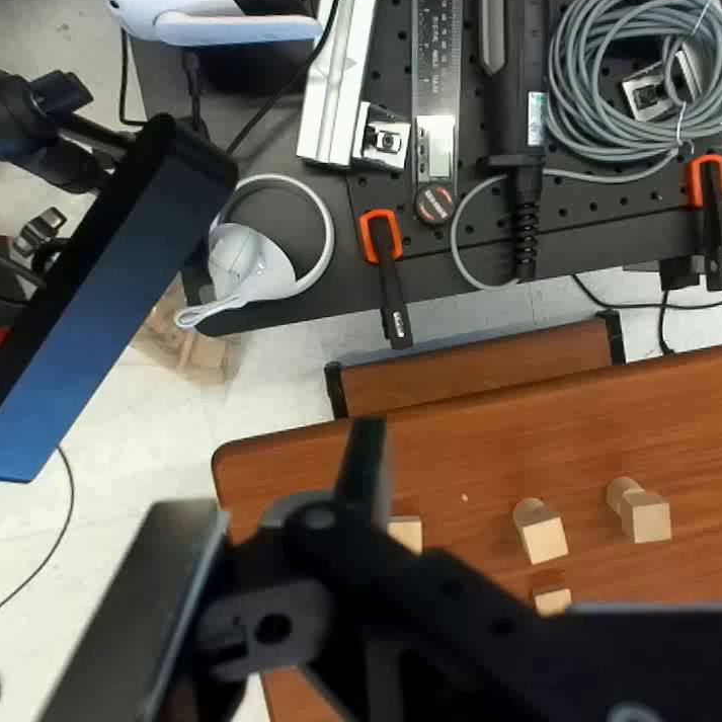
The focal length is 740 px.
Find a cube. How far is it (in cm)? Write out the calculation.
Location: (650, 520)
Opposite edges: (643, 491), (646, 541)
Apparent size = √((646 - 643)² + (541 - 491)²) = 50 px
Physical size ≈ 3.9 cm
Depth = focal length × physical size / apparent size = 740 × 3.9 / 50 = 57.7 cm
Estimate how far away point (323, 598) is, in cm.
10.5
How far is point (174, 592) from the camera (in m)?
0.09
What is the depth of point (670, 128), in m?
0.57
